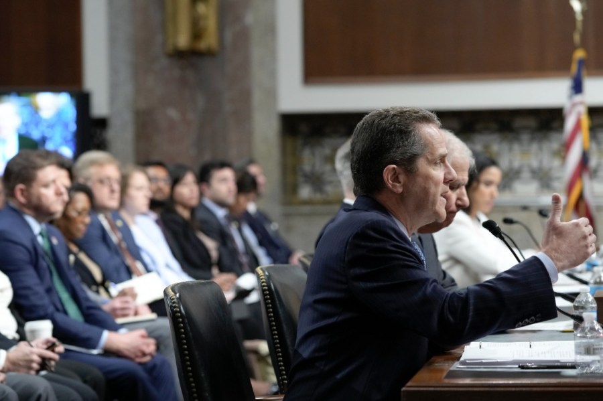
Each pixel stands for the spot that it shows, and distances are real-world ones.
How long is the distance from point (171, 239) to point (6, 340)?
16.8ft

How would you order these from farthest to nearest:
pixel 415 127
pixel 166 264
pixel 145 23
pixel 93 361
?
1. pixel 145 23
2. pixel 166 264
3. pixel 93 361
4. pixel 415 127

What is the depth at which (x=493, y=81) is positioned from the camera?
53.0ft

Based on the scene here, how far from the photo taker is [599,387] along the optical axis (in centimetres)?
318

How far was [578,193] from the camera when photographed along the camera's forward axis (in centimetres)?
1451

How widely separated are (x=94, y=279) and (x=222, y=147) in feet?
24.1

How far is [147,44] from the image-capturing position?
15901 millimetres

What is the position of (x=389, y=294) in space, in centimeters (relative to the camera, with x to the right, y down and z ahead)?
(20, 21, 367)

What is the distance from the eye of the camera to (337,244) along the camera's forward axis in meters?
3.84

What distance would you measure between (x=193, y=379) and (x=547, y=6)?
1243 centimetres

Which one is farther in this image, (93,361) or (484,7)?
(484,7)

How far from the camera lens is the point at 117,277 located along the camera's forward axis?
30.6ft

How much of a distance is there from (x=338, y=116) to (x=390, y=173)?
13059mm

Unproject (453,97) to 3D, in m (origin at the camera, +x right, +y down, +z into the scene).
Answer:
(1.48, -1.01, 16.16)

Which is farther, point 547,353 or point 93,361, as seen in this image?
point 93,361

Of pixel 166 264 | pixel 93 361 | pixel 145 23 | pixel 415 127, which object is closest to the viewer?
pixel 415 127

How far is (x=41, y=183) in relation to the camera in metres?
7.47

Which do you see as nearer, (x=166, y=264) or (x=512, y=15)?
(x=166, y=264)

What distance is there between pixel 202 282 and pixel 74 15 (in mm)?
12255

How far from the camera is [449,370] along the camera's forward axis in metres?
3.65

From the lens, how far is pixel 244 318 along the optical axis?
10.8m

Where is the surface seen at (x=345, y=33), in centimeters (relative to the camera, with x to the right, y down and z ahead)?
(44, -167, 1643)

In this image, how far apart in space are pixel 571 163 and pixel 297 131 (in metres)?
3.56
